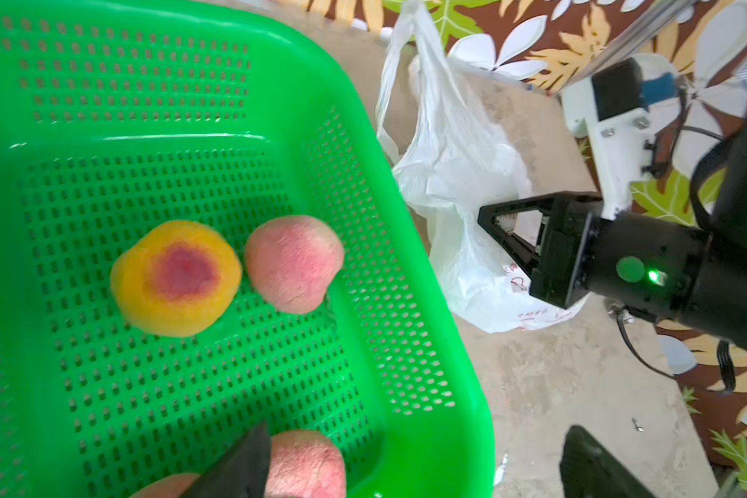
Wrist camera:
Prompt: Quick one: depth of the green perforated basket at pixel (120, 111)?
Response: 25.6 centimeters.

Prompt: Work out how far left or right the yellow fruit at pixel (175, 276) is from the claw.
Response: Left: 14.2 centimeters.

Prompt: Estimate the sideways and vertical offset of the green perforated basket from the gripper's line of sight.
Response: Left: 22.0 centimeters; up: 5.8 centimeters.

